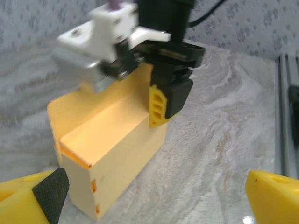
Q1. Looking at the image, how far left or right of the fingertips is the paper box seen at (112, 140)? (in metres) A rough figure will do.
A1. Left 0.04 metres.

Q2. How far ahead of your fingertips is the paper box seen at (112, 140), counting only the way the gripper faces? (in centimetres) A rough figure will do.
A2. About 7 centimetres.

